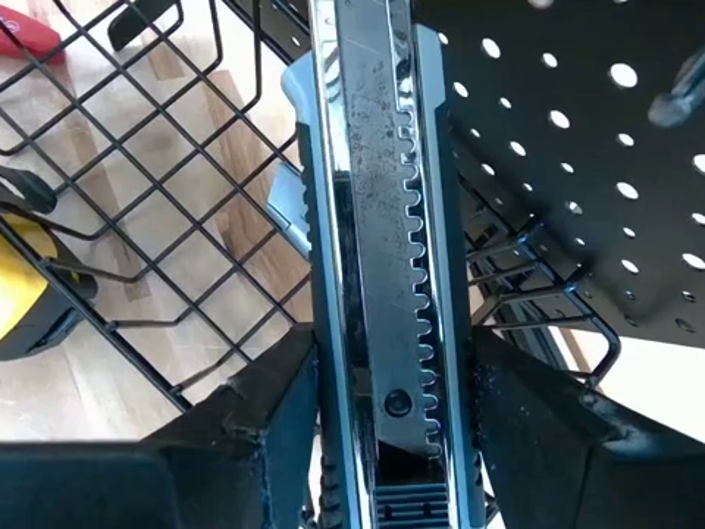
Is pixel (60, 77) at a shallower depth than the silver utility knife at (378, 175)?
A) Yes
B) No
B
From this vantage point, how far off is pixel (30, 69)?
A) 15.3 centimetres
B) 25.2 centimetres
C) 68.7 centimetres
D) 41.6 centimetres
B
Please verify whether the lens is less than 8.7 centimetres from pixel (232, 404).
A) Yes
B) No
A
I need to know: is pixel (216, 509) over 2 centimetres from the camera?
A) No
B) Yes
B
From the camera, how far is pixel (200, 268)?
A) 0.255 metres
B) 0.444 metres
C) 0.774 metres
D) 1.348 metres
A
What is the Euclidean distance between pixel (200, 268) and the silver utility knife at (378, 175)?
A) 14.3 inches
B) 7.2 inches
B
